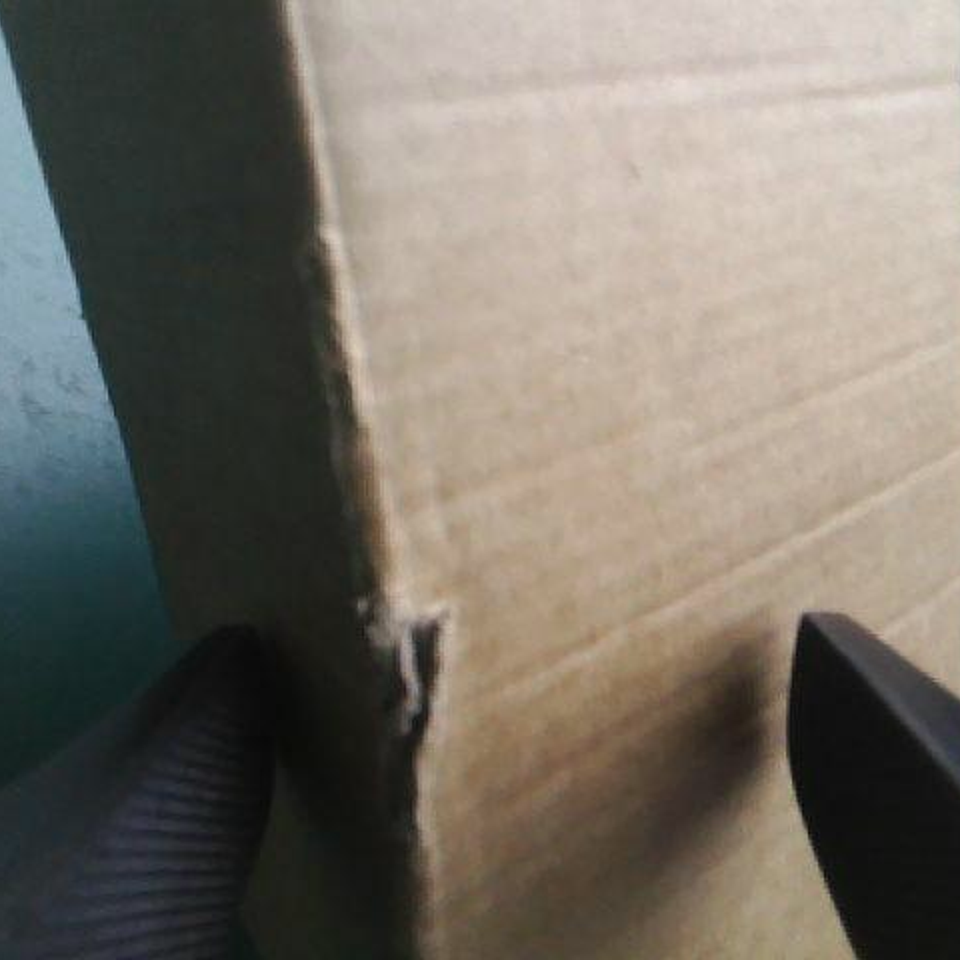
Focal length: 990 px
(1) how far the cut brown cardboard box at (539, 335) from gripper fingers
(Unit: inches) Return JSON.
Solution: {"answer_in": 1.8}
